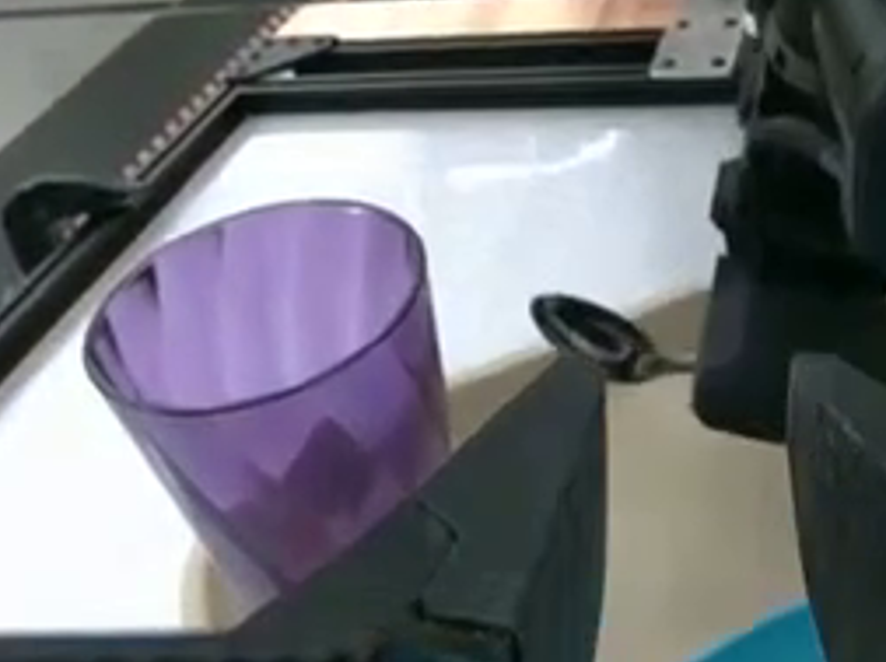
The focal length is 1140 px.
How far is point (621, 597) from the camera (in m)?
0.39
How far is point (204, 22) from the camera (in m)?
3.09
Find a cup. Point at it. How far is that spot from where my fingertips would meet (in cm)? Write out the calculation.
Where the fingertips would meet: pixel (700, 403), depth ~ 11.0 cm
Cup: pixel (260, 345), depth ~ 36.0 cm
Ahead = object depth - fingertip depth = 36.0 - 11.0 = 25.0 cm
Right of the fingertips ~ -11.6 cm
Down from the fingertips ~ 2.5 cm
Distance = sqrt(ahead**2 + right**2 + down**2) = sqrt(25.0**2 + (-11.6)**2 + 2.5**2) = 27.7 cm
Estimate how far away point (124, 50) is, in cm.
300.9
